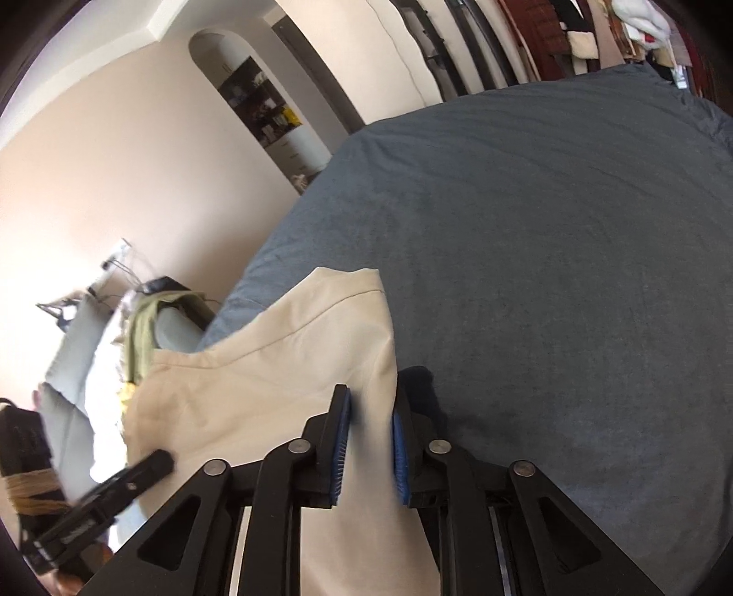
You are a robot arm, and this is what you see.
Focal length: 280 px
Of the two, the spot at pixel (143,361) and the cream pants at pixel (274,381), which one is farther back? the spot at pixel (143,361)
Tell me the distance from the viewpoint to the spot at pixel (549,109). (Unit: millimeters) 477 millimeters
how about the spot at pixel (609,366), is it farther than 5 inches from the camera yes
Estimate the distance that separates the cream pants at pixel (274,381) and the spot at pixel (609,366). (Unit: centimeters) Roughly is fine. 27 centimeters
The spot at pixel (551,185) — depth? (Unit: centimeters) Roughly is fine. 34 centimeters
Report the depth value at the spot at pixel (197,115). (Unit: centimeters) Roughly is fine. 140 centimeters
